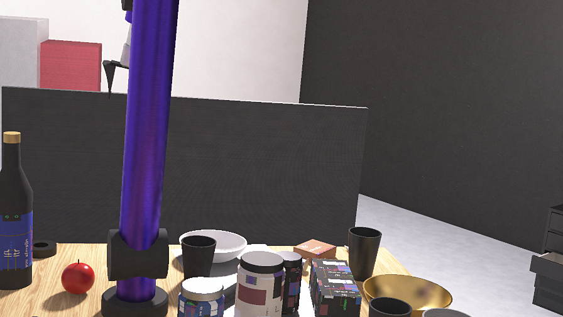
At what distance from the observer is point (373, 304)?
44.54 inches

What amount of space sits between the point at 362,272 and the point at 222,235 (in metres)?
0.353

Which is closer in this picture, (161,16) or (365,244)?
(161,16)

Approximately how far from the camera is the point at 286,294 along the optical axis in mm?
1283

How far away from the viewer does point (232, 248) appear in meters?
1.593

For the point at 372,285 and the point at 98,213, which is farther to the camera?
the point at 98,213

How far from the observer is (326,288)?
1268mm

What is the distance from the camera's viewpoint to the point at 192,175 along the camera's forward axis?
1.874 m

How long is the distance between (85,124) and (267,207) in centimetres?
55.4

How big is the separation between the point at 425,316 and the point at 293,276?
0.891 ft

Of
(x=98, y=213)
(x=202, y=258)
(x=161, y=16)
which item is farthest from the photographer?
(x=98, y=213)

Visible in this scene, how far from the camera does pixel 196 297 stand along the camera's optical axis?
3.547 ft

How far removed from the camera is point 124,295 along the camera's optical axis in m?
1.212

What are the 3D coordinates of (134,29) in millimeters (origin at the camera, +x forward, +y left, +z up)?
(1048, 228, 200)

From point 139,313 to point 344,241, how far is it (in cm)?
93.2

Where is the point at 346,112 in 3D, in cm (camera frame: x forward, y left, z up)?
(192.5, -18.6, 13.2)

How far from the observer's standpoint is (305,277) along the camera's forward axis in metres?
1.492

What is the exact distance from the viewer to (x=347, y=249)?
1.672 meters

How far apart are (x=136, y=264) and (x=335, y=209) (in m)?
0.902

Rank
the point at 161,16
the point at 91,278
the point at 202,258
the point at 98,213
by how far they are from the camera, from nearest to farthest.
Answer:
the point at 161,16, the point at 91,278, the point at 202,258, the point at 98,213

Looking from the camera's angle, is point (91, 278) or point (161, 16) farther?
point (91, 278)

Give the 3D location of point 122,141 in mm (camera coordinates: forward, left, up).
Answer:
(1815, 427, 45)

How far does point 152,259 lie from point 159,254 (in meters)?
0.016
